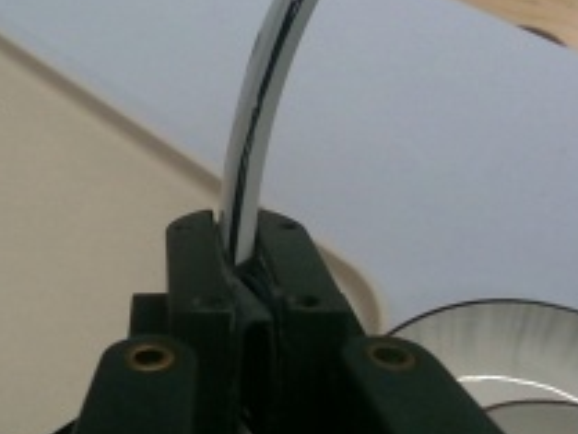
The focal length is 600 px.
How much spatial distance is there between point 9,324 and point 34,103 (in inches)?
5.49

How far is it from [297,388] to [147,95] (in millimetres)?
295

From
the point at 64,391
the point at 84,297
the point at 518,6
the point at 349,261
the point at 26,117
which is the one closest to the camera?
the point at 64,391

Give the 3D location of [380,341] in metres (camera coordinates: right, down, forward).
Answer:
(0.011, 0.016, 0.081)

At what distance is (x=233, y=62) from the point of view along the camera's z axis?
37.3cm

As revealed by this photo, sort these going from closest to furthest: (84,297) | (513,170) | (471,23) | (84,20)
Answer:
(84,297) → (513,170) → (84,20) → (471,23)

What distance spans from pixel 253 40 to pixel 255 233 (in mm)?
300

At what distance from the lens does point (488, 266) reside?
31.0 cm

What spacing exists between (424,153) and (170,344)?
0.292m

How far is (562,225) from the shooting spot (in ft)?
1.086

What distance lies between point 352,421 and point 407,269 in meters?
0.234

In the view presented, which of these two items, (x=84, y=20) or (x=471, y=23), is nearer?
(x=84, y=20)

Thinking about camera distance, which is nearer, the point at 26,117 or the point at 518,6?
the point at 26,117

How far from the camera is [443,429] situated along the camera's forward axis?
2.52 inches

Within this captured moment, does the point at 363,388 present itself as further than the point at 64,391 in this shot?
No

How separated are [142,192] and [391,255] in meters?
0.128

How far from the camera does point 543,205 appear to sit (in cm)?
33.7

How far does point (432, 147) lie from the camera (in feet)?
1.154

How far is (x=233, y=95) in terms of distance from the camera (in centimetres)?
35.6

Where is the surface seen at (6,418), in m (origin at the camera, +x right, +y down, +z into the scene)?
(-0.115, 0.083, 0.227)

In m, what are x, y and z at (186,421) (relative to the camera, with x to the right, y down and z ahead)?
(-0.011, 0.021, 0.061)

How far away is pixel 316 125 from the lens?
0.350m

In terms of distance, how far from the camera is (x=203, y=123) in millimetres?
340
